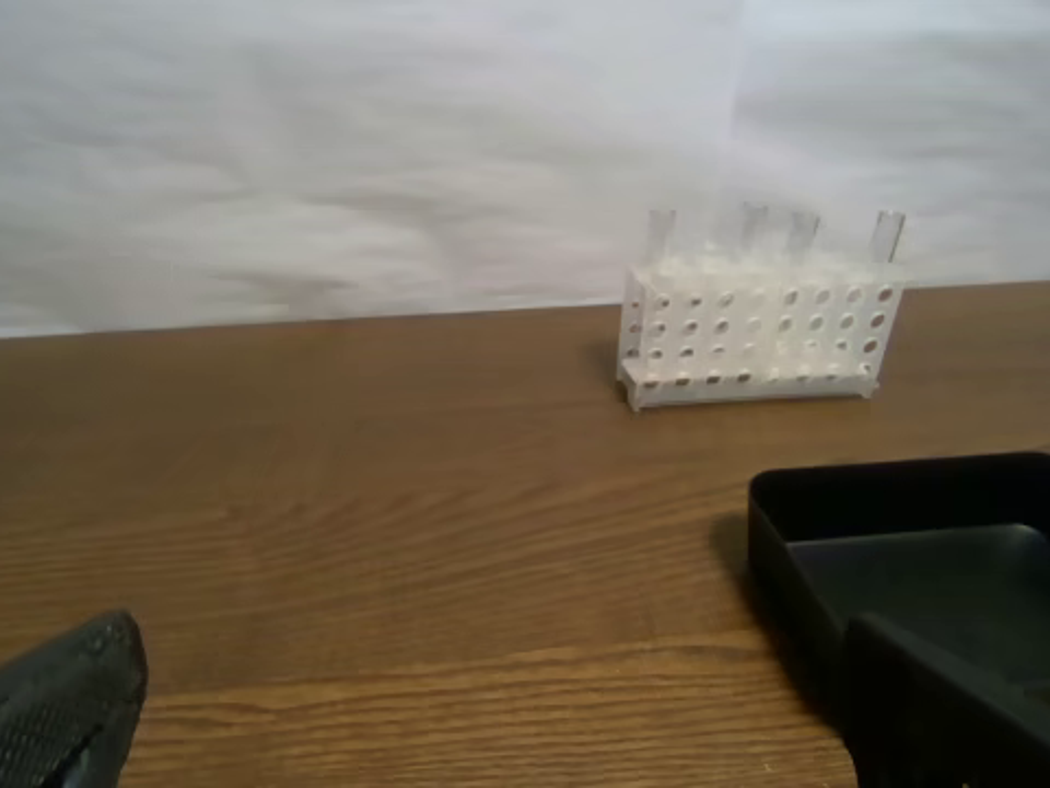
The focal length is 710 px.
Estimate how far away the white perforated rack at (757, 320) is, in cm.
46.7
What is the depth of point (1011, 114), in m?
0.614
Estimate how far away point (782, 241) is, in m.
0.648
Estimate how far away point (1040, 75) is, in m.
0.599
